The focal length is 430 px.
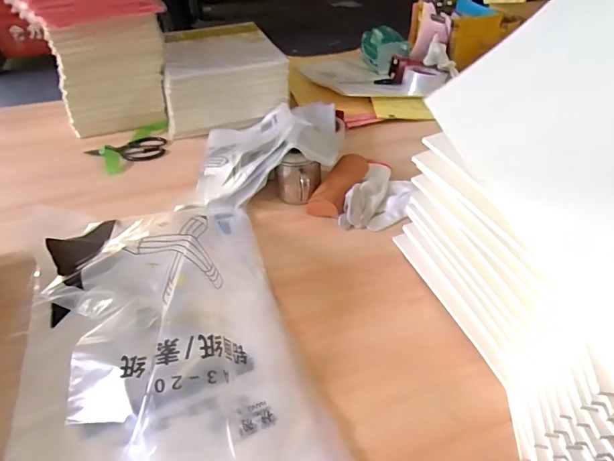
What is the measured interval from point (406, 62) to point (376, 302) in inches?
30.17

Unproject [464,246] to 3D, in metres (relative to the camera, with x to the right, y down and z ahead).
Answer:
(0.200, 0.020, 0.546)

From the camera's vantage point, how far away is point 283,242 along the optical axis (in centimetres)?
70.3

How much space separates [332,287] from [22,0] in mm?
770

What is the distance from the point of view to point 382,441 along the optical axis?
1.506 ft

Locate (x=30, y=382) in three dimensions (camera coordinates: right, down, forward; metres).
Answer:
(-0.330, 0.182, 0.512)

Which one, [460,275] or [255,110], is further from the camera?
[255,110]

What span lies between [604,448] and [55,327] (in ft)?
2.043

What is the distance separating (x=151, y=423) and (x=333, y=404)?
0.201 meters

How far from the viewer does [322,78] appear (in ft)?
3.705

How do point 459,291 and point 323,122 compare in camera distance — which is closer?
point 459,291

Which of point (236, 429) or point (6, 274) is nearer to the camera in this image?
point (236, 429)

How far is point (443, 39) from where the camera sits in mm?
1135

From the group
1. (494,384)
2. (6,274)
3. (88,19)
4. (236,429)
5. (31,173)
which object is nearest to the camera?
(236,429)

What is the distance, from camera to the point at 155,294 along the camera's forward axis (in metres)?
0.522

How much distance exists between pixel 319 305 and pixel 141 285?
22.9cm

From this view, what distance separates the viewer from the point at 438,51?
1076 millimetres

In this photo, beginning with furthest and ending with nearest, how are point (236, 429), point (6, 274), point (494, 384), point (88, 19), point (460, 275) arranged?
point (88, 19) → point (6, 274) → point (460, 275) → point (494, 384) → point (236, 429)

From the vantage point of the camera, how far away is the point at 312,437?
0.456 meters

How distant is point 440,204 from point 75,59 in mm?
795

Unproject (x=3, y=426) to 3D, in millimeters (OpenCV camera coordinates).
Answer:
(-335, 216, 474)

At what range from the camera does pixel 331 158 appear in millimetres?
734

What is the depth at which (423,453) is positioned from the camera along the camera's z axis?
45.1cm
